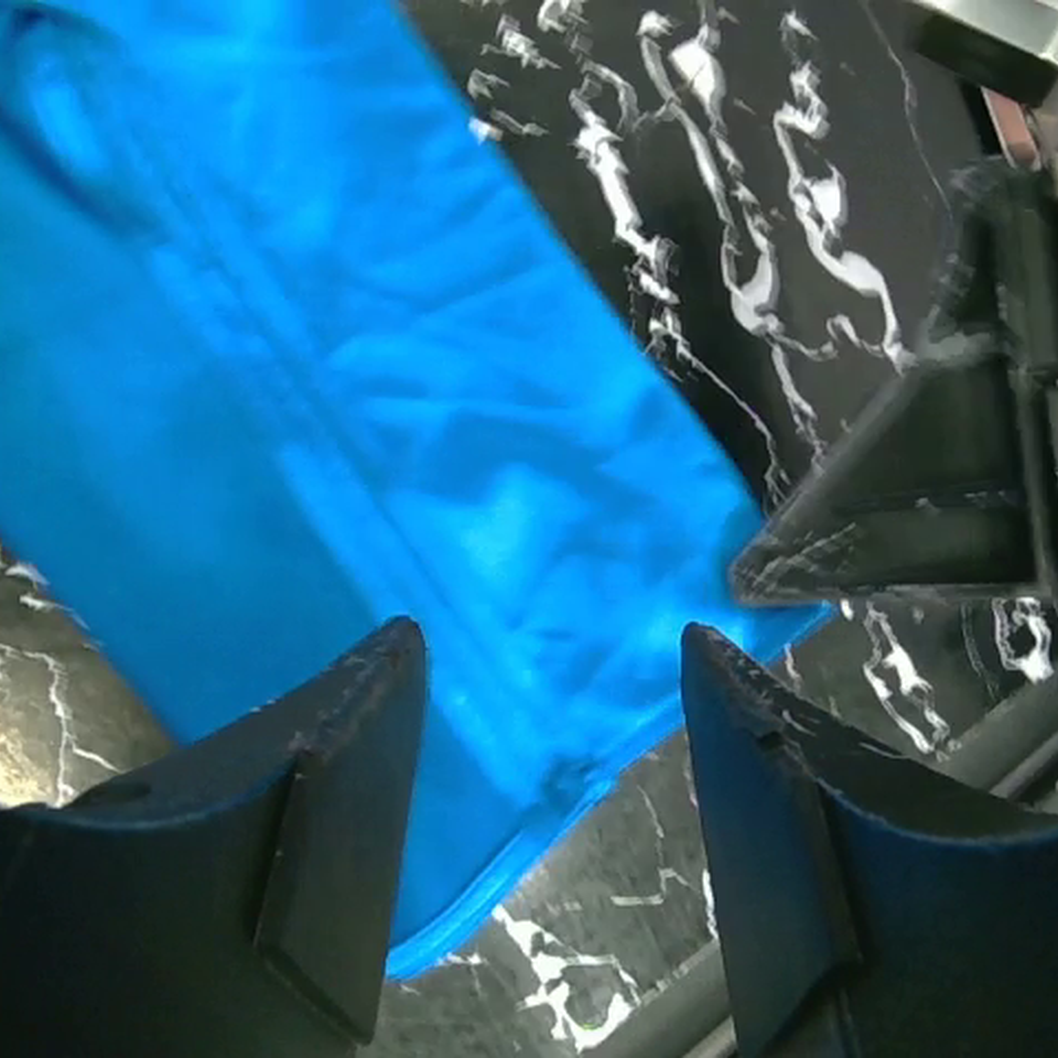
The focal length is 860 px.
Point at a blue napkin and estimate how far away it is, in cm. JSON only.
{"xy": [241, 336], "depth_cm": 21.5}
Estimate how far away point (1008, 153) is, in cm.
32.1
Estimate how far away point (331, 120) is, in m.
0.224
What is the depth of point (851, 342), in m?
0.297
